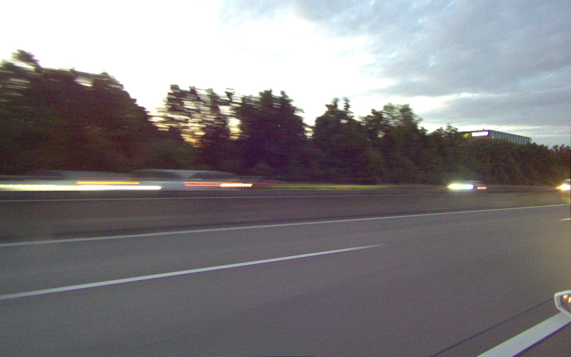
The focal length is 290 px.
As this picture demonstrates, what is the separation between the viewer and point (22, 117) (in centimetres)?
2533

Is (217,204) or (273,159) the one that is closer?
(217,204)

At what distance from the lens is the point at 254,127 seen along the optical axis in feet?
126

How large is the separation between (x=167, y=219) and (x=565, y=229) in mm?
12451

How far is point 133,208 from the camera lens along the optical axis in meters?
7.96

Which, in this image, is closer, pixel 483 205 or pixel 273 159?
pixel 483 205

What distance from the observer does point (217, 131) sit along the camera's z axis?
38632mm

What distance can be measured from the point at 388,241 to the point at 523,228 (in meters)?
5.65

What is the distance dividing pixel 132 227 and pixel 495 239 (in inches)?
376

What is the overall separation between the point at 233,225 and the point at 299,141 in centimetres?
3584

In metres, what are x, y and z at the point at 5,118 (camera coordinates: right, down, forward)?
(-24.32, -5.14, 25.20)

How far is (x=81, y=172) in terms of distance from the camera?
94.4ft

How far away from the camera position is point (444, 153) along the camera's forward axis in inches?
2559

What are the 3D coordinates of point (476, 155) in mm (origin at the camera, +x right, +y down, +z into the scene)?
(51167, -6542, 79182)

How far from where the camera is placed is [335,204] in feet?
38.1

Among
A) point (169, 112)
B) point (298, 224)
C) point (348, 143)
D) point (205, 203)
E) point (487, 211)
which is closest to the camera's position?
point (205, 203)

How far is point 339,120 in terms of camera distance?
46150 millimetres

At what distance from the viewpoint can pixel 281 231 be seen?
8342mm

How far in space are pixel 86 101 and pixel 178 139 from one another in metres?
9.91

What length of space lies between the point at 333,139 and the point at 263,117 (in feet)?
37.7

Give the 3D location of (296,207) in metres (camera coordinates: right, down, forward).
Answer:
(0.30, 0.92, 10.61)

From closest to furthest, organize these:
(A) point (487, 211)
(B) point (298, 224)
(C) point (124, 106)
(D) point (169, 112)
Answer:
1. (B) point (298, 224)
2. (A) point (487, 211)
3. (C) point (124, 106)
4. (D) point (169, 112)

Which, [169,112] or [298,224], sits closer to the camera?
[298,224]
